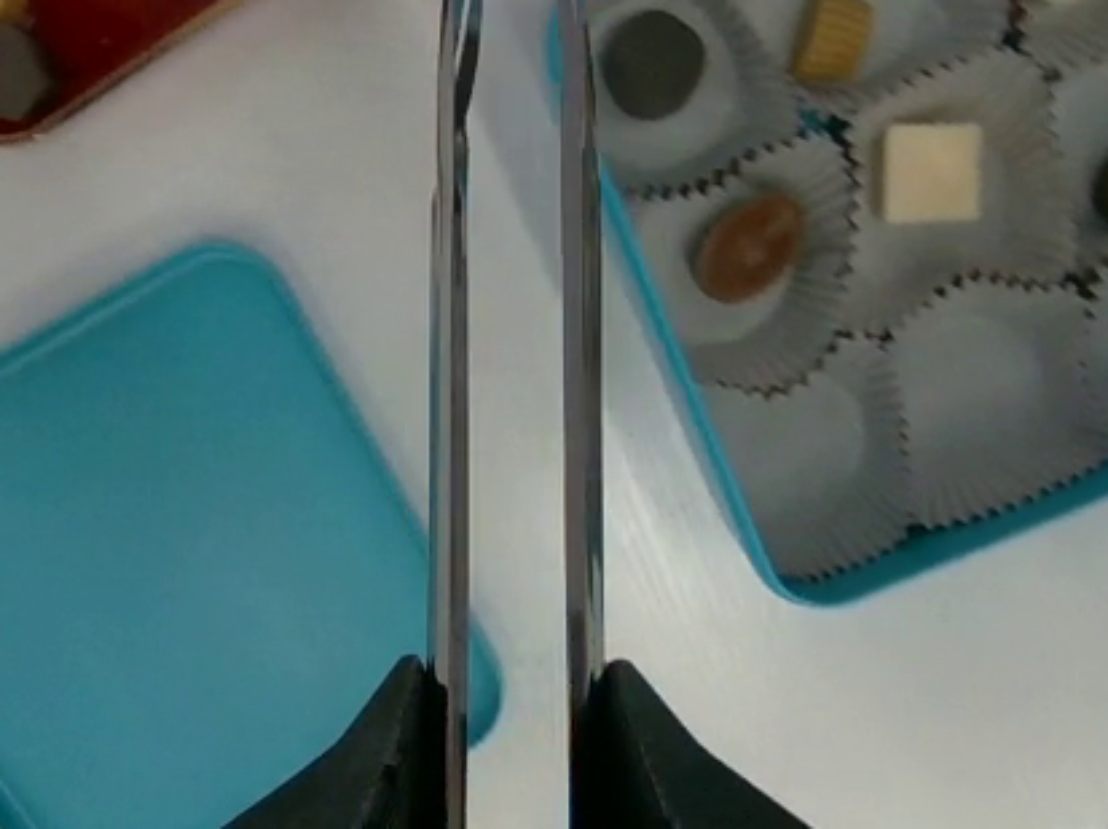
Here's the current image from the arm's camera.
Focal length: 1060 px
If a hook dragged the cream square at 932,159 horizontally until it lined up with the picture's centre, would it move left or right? left
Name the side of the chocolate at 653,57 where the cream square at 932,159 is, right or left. right
